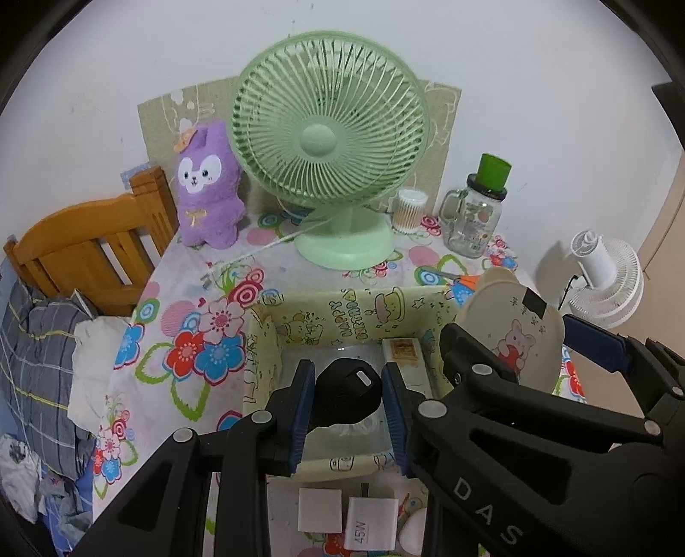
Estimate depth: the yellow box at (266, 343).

about 23.2 cm

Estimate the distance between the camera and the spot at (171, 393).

about 25.7 cm

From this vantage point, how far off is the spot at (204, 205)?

about 36.4 cm

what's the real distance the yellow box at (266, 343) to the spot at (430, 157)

about 44.2 cm

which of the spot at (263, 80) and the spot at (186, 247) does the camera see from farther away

the spot at (186, 247)

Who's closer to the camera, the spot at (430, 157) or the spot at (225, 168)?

the spot at (225, 168)

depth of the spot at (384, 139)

about 21.5 cm

